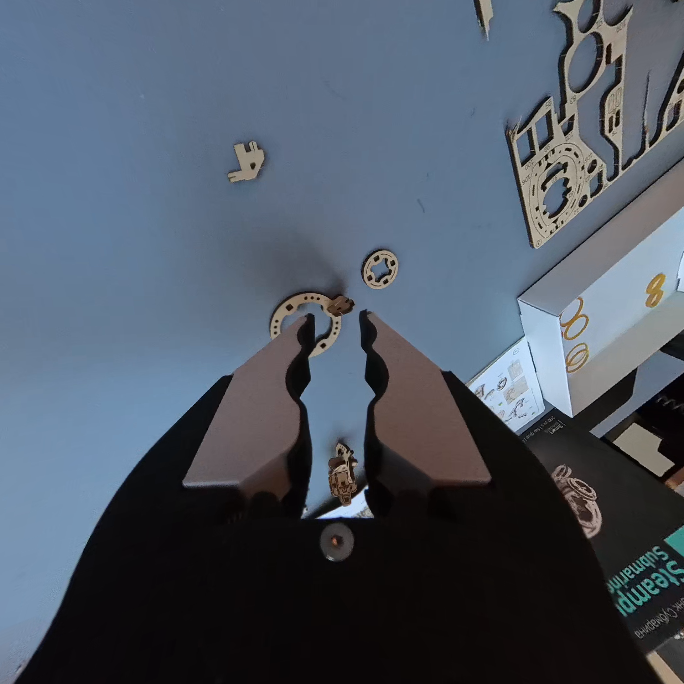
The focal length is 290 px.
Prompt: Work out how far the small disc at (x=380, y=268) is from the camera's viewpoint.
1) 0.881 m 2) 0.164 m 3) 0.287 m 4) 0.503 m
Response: 2

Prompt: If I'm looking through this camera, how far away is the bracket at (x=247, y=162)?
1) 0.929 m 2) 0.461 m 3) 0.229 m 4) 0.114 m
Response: 4

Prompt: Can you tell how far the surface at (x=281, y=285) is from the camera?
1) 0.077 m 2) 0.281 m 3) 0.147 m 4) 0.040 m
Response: 3

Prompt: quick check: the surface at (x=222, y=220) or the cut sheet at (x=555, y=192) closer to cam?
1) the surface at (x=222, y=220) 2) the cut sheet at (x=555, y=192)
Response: 1

